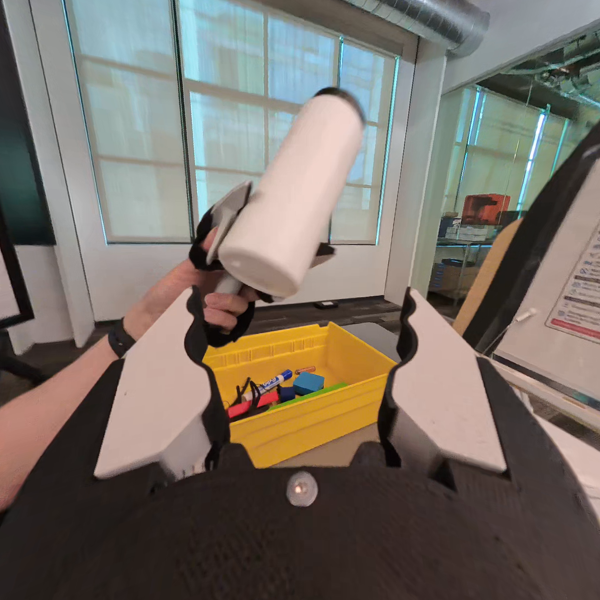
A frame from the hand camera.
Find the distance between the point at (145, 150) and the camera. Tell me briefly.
The point at (145, 150) sits about 7.8 ft away.
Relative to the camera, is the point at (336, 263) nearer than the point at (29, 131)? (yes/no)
No
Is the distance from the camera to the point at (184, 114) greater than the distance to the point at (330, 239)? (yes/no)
No
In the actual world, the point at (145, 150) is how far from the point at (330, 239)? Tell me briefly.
Somewhere around 6.6 ft.
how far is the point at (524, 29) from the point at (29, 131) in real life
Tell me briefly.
Somewhere around 11.3 ft.
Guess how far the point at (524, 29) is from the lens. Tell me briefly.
The depth is 7.1 ft.
